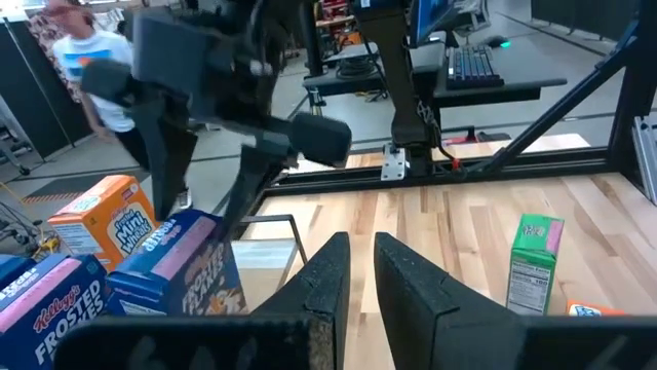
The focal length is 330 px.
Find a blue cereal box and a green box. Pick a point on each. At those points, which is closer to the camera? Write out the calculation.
Blue cereal box: pixel (177, 279), depth ≈ 20.1 cm
Green box: pixel (535, 251), depth ≈ 34.1 cm
Compare the depths: 20.1 < 34.1
Closer: blue cereal box
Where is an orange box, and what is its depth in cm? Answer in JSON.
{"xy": [104, 225], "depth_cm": 30.9}
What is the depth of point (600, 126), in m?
2.44
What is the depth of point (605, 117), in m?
2.54
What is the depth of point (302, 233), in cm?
65.2
